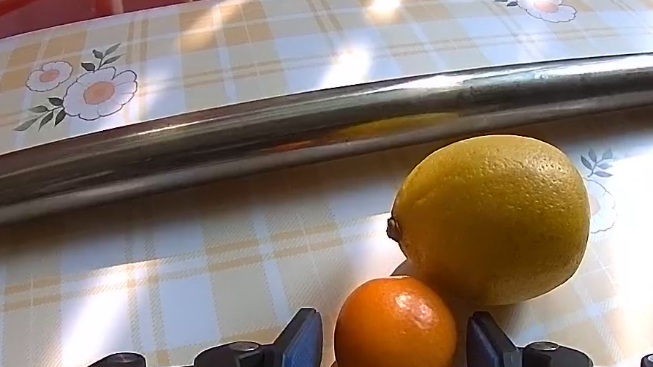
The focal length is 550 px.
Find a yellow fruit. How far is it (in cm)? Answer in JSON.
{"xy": [488, 217], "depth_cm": 15.7}
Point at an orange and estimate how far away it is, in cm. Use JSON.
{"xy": [395, 339], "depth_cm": 14.3}
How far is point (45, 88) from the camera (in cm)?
23.7
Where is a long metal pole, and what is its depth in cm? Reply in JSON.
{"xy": [191, 148], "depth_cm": 18.9}
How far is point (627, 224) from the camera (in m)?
0.218
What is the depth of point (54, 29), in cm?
28.0
